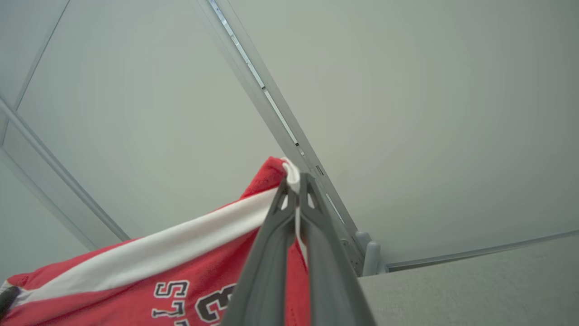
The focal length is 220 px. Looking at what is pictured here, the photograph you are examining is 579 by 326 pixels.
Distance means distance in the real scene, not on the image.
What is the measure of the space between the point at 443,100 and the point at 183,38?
0.55 meters

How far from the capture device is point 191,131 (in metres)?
0.58

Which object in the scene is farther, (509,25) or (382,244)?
(382,244)

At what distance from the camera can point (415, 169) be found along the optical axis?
1.550ft

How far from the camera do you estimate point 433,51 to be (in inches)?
14.67

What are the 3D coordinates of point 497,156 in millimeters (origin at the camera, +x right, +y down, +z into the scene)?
(410, -11, 422)

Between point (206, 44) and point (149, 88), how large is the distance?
20.0cm

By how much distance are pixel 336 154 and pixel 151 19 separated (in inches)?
19.94

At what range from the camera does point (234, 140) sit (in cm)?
55.7

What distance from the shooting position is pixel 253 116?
20.36 inches

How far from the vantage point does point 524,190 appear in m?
0.43

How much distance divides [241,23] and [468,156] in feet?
1.73

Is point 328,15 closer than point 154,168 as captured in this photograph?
Yes

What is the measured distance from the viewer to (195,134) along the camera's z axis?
1.898 ft

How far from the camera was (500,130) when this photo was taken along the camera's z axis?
401mm

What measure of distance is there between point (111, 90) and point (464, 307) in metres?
0.86

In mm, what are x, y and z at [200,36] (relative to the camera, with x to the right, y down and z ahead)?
(-190, -267, 469)

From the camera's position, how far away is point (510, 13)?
31.9cm

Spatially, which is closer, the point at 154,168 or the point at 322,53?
the point at 322,53

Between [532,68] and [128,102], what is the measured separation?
871 mm

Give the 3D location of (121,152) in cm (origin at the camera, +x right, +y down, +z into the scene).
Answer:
(-51.7, -2.9, 67.4)
